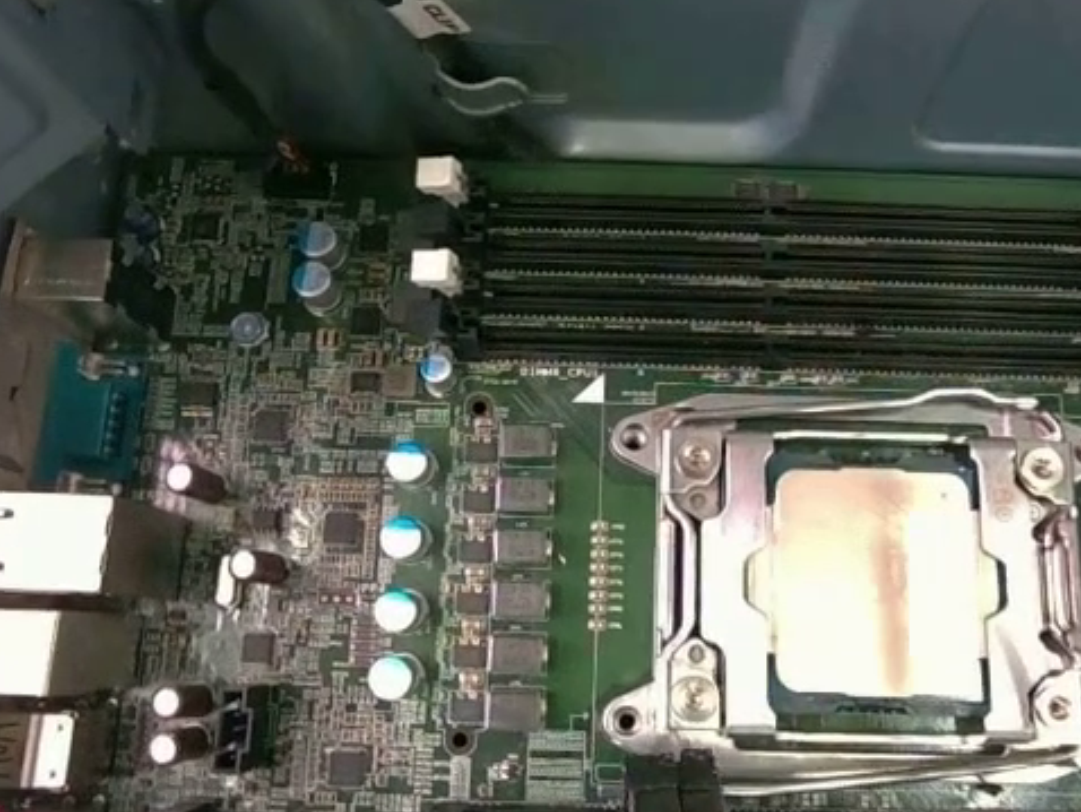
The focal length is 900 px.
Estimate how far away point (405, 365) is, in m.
0.186
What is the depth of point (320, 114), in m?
0.184
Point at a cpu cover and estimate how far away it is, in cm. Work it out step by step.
Position in the image: (722, 553)
Opposite edges: (859, 401), (871, 783)
Apparent size = sqrt((871 - 859)^2 + (783 - 401)^2) = 382 px
True size ≈ 7.5 cm
Distance from the camera = focal length * true size / apparent size = 900 * 7.5 / 382 = 17.7 cm
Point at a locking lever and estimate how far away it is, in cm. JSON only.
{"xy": [937, 761], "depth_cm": 17.0}
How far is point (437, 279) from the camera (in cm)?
17.2
